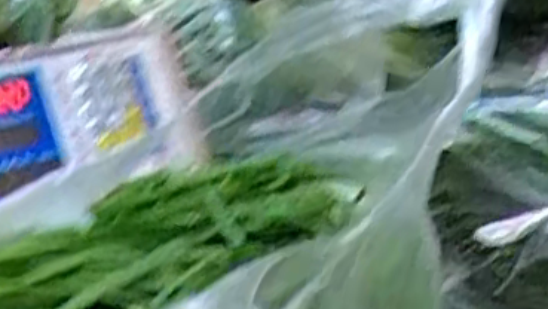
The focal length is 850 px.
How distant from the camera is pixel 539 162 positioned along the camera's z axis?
0.917m

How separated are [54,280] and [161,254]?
0.080 metres

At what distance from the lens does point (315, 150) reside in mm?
691

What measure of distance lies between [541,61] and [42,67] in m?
0.661

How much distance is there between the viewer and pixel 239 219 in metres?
0.653

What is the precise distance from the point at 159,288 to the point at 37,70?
24.3cm

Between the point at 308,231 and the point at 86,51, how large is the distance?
25.2cm

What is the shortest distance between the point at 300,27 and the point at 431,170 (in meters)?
0.170

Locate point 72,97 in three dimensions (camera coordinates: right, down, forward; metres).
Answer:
(-0.177, -0.050, 0.740)

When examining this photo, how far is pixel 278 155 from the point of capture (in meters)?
0.720

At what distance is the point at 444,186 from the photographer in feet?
3.001

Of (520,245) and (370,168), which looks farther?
(520,245)

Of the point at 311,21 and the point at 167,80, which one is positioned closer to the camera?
the point at 311,21

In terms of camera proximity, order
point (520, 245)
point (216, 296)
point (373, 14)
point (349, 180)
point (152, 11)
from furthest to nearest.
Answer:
point (152, 11) → point (520, 245) → point (349, 180) → point (373, 14) → point (216, 296)

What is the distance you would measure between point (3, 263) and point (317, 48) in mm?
275

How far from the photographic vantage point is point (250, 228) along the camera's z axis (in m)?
0.661

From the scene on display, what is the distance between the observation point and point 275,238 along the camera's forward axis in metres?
0.674

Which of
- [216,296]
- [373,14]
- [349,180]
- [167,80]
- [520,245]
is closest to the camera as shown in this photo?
[216,296]

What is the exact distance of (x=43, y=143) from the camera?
0.724 metres

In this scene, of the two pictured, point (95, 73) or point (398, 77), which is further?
point (95, 73)

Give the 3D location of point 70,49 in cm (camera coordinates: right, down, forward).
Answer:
(-17.8, -9.2, 73.7)

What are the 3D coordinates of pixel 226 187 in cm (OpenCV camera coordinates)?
(-3.7, 2.6, 65.5)

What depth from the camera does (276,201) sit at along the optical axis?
0.666 m
